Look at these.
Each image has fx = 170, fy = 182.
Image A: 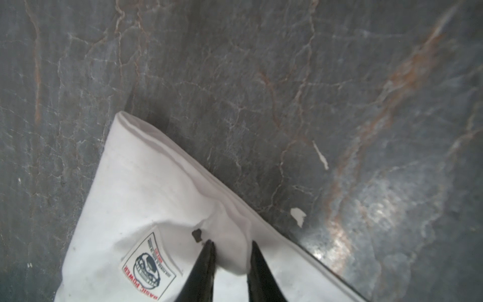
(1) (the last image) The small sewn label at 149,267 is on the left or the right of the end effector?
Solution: Left
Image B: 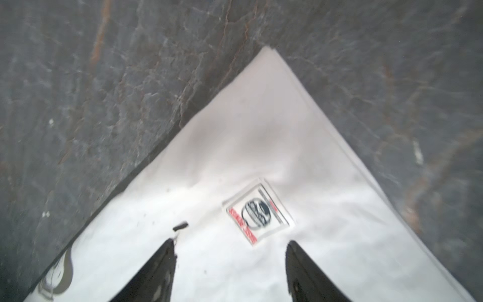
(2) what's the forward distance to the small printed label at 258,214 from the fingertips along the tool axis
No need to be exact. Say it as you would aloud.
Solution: Four centimetres
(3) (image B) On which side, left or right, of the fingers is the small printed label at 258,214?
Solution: Right
